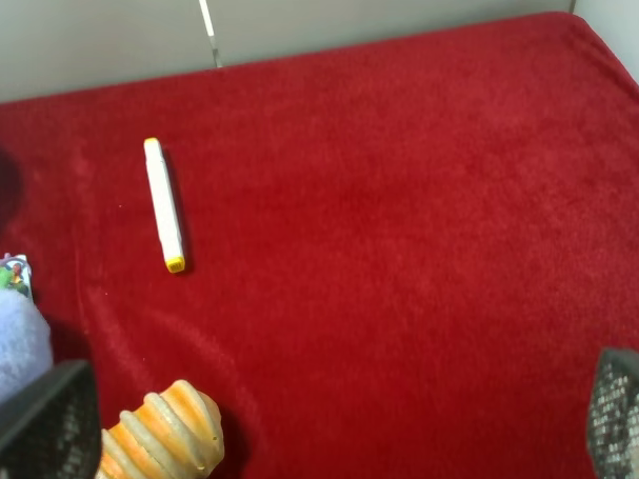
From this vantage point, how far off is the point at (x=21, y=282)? approx. 48.9 centimeters
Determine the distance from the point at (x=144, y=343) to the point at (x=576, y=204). approx. 34.2 centimeters
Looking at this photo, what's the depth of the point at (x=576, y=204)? approx. 50.3 centimeters
